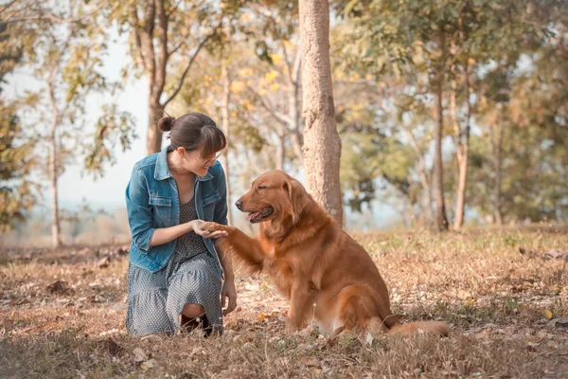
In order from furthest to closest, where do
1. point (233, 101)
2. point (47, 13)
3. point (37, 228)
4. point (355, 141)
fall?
point (355, 141) > point (233, 101) > point (37, 228) > point (47, 13)

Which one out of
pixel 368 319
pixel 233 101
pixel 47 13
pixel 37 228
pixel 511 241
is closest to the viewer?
pixel 368 319

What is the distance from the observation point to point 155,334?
14.3ft

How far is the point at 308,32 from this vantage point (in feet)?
21.8

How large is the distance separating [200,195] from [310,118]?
213 centimetres

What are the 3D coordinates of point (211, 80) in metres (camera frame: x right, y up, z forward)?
(-1.87, 2.82, 16.45)

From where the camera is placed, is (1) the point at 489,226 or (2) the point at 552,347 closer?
(2) the point at 552,347

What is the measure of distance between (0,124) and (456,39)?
963 centimetres

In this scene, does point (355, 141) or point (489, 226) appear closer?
point (489, 226)

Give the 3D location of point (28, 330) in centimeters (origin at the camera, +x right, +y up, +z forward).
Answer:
(-199, -110, 496)

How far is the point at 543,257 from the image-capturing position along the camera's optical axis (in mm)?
6867

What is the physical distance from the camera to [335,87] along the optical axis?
24344 millimetres

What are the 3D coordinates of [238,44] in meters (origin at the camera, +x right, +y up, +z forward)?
(-1.40, 4.43, 19.41)

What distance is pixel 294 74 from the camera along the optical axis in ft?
60.2

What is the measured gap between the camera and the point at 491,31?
1012cm

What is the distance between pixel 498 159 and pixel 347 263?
17.5 meters

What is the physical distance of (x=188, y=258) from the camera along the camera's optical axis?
4805 mm

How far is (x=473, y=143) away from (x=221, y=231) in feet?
84.7

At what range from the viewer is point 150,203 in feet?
15.6

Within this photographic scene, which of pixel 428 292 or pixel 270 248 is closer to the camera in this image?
pixel 270 248

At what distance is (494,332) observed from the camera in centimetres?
434

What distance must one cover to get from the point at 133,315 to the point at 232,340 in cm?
109

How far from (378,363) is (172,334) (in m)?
1.70
